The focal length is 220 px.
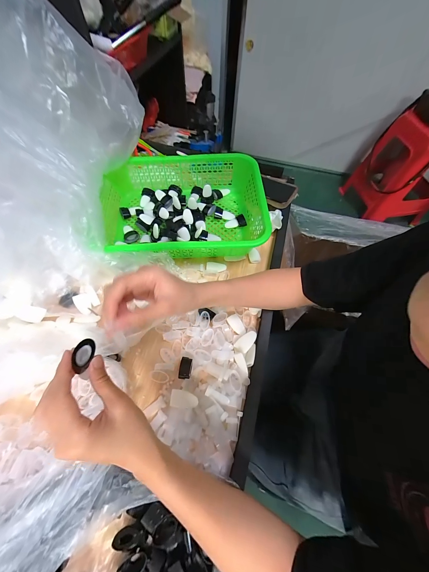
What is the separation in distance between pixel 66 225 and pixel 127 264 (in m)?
0.116

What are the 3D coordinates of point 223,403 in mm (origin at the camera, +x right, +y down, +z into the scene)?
(14, 185, 352)

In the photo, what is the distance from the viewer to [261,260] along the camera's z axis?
1.633 feet

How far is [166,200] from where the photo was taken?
53.8 cm

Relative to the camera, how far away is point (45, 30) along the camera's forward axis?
360mm

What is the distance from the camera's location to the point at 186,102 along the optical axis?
50.89 inches

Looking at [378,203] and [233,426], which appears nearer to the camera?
[233,426]

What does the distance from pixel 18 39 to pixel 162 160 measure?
0.883ft

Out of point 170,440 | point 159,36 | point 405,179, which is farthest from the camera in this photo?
point 405,179

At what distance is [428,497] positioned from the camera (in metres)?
0.187

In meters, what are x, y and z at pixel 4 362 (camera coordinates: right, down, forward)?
(-0.288, 0.104, 0.306)

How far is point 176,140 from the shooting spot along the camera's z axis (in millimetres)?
1254

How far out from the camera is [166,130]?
1.202 m

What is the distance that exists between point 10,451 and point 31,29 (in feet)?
2.072

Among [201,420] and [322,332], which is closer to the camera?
[201,420]

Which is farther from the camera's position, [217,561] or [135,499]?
[135,499]

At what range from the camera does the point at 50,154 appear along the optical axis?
1.076ft

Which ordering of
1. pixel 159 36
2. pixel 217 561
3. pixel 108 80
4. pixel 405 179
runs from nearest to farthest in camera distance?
pixel 217 561 < pixel 108 80 < pixel 159 36 < pixel 405 179

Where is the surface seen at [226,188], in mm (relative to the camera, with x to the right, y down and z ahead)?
(31, -254, 583)

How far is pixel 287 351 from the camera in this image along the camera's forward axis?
0.482 m

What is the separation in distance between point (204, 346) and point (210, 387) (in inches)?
2.69

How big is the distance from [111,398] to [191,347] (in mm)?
179

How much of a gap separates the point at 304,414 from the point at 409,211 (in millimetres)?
1538
